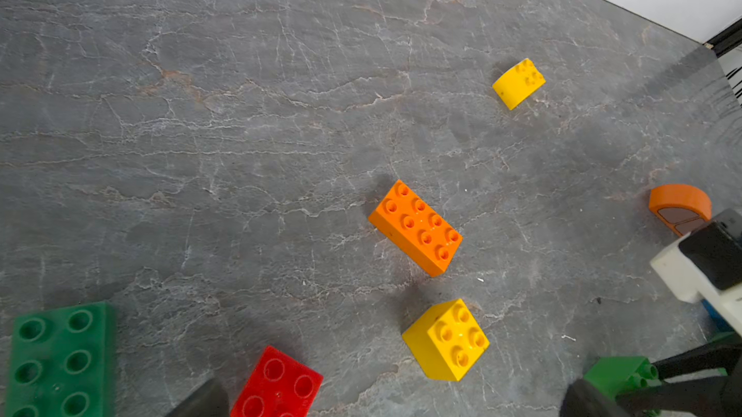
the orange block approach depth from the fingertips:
6 in.
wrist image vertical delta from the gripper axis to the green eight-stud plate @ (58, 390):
2 in down.
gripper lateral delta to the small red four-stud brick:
2 in to the left.
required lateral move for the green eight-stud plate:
Left.
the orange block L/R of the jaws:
Right.
